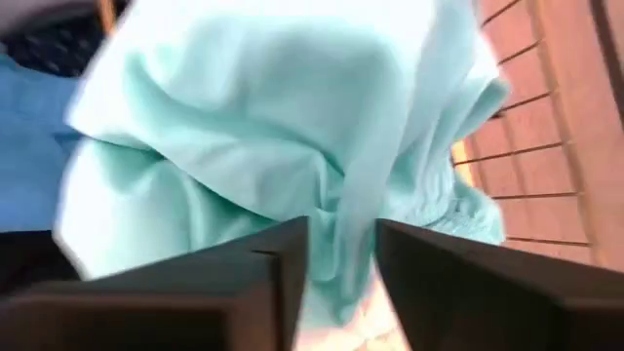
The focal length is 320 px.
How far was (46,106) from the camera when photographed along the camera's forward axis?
198 millimetres

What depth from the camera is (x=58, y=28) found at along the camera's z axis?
0.209 metres

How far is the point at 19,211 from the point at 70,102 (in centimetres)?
7.6

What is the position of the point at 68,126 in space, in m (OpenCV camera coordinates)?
(-0.156, -0.032, 0.201)

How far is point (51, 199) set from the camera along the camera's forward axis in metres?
0.179

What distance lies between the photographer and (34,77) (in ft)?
0.662

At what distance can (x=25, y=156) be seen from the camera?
0.174 m

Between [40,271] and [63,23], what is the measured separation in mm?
162

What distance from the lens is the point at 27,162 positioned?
0.570ft

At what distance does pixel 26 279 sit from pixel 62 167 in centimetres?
7.2

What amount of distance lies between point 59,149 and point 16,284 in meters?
0.084

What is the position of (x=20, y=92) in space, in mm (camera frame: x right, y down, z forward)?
(-178, -52, 192)

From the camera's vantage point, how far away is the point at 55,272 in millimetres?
199

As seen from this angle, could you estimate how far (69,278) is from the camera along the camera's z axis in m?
0.204

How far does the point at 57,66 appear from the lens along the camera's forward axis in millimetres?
211

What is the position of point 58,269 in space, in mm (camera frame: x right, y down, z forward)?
(-162, 59, 200)
